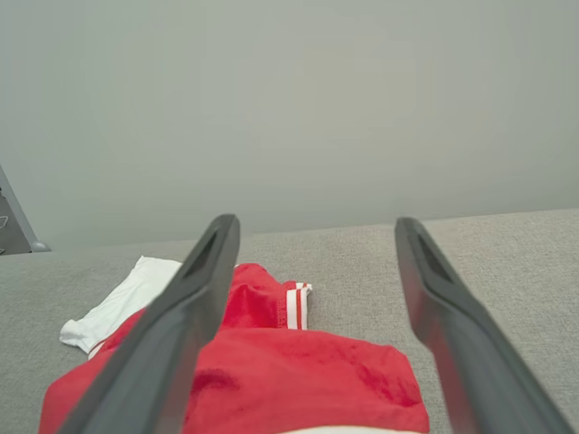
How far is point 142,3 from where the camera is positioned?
549 millimetres

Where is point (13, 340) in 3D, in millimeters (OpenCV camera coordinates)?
(-239, 107, 349)

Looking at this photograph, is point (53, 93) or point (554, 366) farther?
point (53, 93)

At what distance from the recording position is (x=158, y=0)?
1.782 ft

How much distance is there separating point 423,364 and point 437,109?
400 mm

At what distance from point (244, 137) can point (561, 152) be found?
47.3 cm

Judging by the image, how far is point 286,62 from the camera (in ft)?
1.813

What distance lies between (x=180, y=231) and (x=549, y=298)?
0.590 m

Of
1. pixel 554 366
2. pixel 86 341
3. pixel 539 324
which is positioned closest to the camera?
pixel 554 366

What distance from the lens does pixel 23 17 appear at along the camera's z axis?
590mm

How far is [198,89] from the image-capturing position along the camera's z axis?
1.956 ft

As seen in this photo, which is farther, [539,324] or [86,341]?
[86,341]

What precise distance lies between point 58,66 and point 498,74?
0.667 m

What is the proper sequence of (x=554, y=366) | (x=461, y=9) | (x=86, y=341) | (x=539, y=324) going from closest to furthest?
(x=554, y=366) → (x=539, y=324) → (x=86, y=341) → (x=461, y=9)

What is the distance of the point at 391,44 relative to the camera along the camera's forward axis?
1.697 ft

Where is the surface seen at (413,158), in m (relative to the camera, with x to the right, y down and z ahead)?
(0.188, -0.089, 0.589)

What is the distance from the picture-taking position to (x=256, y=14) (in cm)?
52.9

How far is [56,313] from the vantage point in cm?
37.5

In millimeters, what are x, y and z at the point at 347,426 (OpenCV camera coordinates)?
(27, 97, 187)

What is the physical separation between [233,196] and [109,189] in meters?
0.235

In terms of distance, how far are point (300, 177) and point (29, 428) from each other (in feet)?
1.516

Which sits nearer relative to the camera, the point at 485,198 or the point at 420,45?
the point at 420,45

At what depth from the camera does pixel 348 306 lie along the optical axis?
32.4cm
